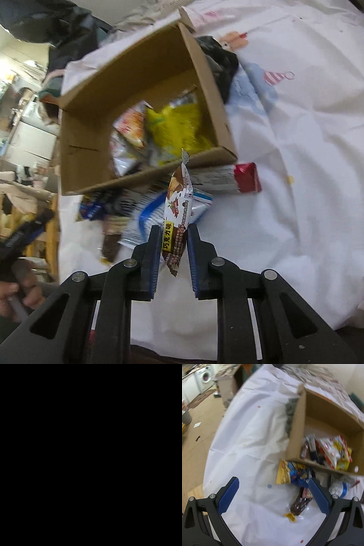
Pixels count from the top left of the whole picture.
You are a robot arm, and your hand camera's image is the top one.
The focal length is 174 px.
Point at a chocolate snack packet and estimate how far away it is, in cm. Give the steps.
Position in the image: (178, 221)
Edge pixels: (164, 210), (191, 213)
Size in pixels = sqrt((191 - 164)^2 + (213 - 210)^2) = 27 px
Real size ≈ 1.9 cm
Distance = focal length * real size / size in pixels = 174 * 1.9 / 27 = 12.2 cm
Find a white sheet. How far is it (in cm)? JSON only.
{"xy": [320, 156], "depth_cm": 14.6}
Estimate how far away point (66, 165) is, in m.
0.289
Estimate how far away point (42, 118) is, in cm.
75.2
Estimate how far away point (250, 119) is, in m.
0.217
